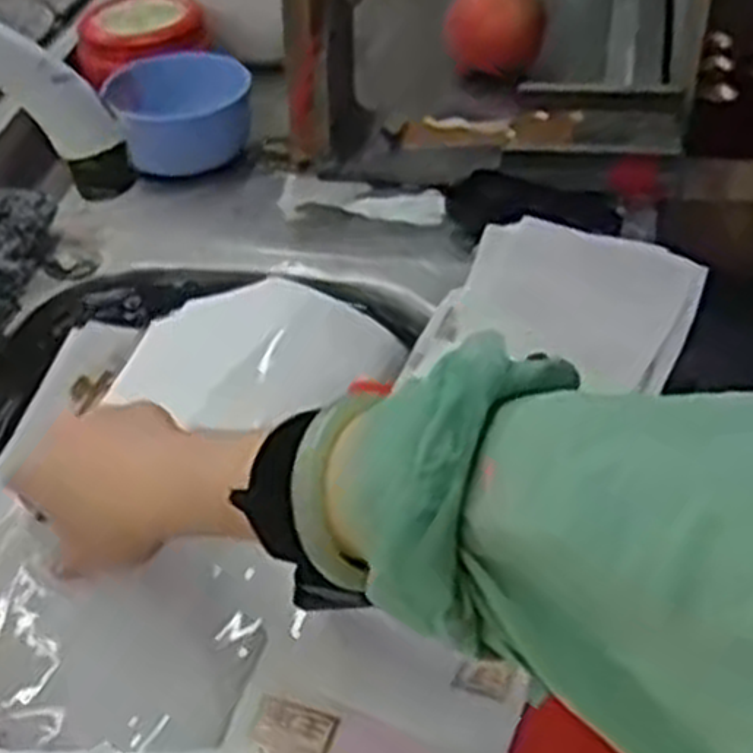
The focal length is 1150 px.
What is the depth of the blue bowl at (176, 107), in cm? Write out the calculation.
Opposite edges: (100, 97), (249, 97)
True size ≈ 11.2 cm
Size in the image = 249 - 100 = 149 px
Distance from the camera = focal length * true size / size in the image = 1150 * 11.2 / 149 = 86.4 cm
